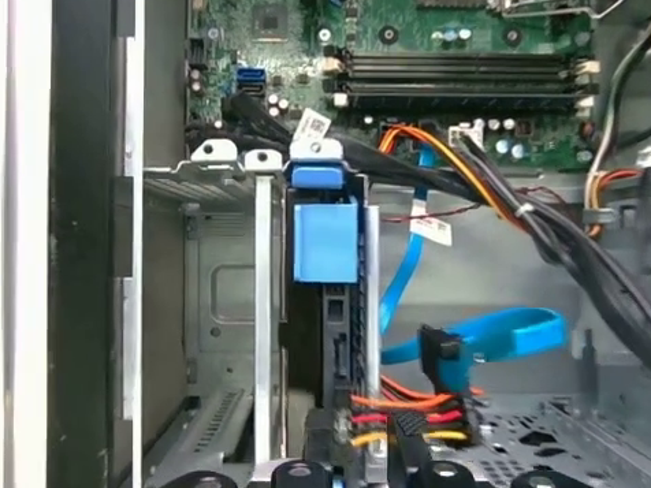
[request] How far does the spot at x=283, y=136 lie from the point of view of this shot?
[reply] About 25.9cm.
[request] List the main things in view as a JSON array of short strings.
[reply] ["green circuit board", "memory slots", "blue flat cable", "black cable bundle", "orange wires", "blue latch", "metal case"]
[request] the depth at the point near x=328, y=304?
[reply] About 18.7cm.
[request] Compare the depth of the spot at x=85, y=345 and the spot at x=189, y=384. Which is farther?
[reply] The spot at x=189, y=384.
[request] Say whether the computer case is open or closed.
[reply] The computer case is open, with its insides showing.
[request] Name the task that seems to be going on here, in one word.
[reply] Disassembly
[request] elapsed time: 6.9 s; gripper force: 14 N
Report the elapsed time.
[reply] 6.9 s
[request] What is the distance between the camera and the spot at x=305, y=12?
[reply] About 32.1cm.
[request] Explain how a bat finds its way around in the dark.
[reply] Most bats make high-pitched calls and listen for the echoes that bounce back from things around them.
